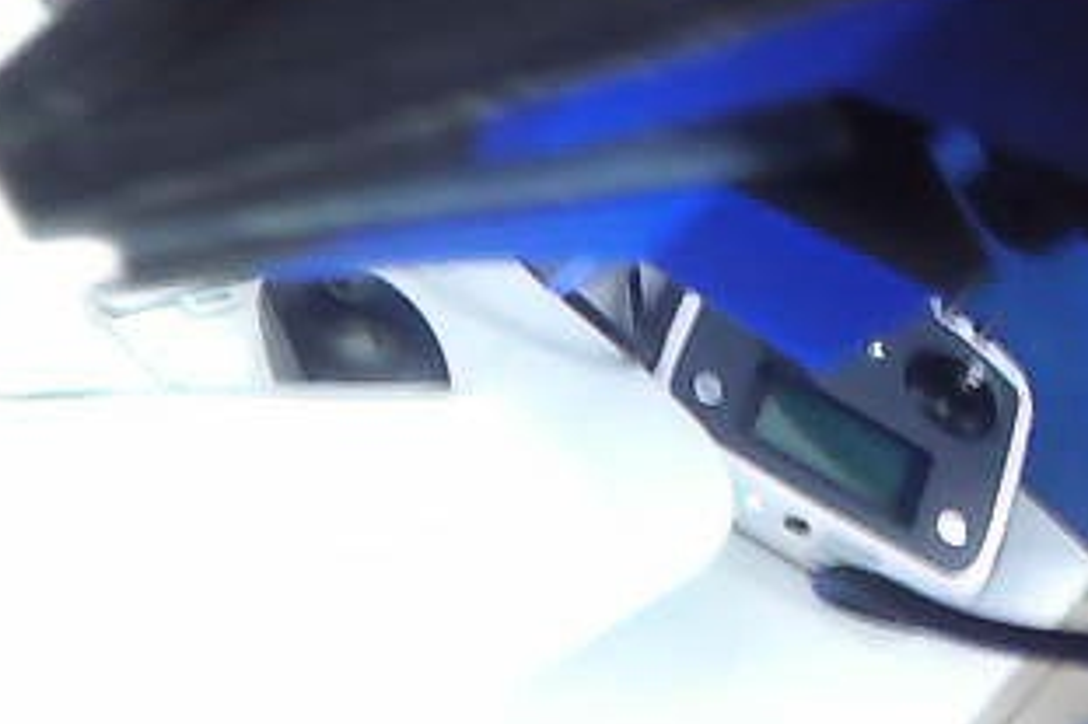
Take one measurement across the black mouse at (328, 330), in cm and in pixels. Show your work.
Real size ≈ 6.1 cm
Endpoints: (264, 330), (432, 330)
Apparent size = 432 - 264 = 168 px
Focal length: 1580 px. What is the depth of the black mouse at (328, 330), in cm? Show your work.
Depth = focal length · real size / apparent size = 1580 · 6.1 / 168 = 57.4 cm
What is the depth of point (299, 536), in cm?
8.9
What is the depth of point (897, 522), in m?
0.646
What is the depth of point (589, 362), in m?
0.642
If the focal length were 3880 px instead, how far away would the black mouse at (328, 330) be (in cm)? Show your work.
Depth = focal length · real size / apparent size = 3880 · 6.1 / 168 = 140.9 cm
